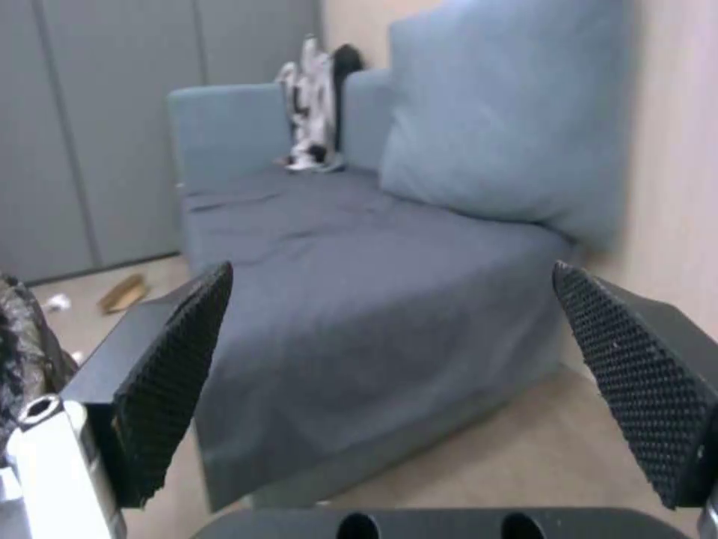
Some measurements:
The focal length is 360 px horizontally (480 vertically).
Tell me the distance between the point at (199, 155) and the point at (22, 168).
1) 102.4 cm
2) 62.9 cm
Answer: 2
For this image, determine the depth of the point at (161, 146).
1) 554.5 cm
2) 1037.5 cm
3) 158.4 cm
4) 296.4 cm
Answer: 3
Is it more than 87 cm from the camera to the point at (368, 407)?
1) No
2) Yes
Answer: 1
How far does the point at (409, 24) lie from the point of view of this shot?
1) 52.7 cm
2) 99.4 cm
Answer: 2
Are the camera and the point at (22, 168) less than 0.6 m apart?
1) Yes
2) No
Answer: 2
